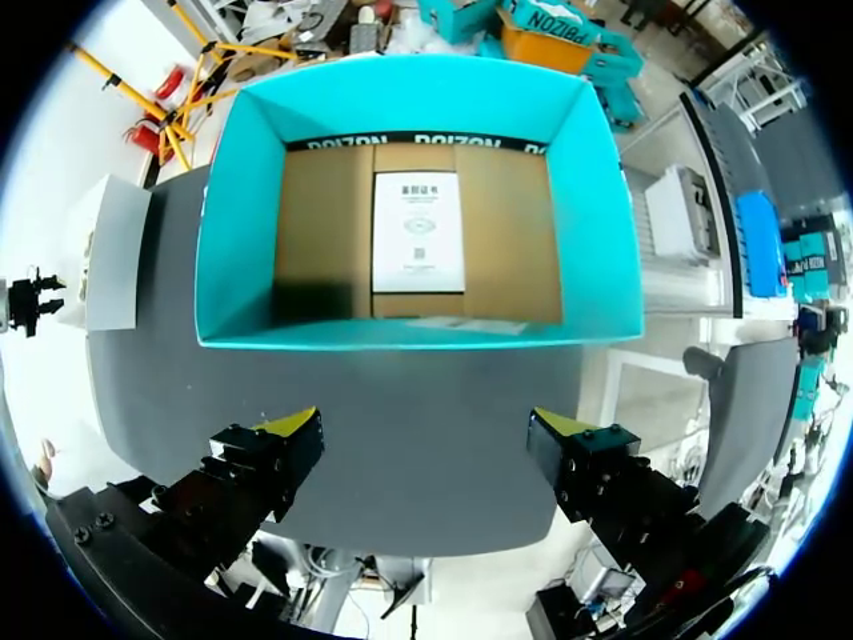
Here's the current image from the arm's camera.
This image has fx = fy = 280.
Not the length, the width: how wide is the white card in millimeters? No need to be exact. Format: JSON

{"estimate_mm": 112}

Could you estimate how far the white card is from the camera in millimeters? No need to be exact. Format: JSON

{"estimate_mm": 346}

